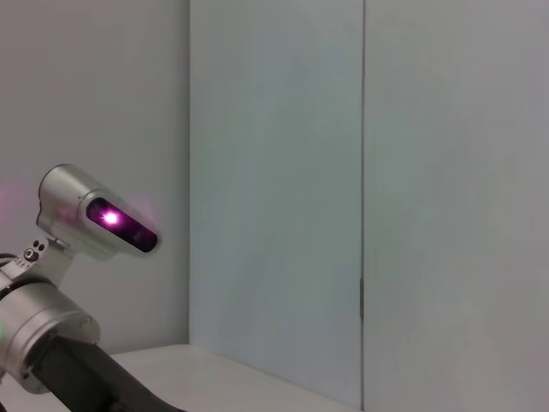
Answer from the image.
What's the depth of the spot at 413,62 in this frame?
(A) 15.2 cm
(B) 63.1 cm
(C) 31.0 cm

B

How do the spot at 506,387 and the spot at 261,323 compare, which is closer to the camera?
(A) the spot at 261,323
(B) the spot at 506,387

B

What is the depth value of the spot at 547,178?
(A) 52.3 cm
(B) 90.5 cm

A

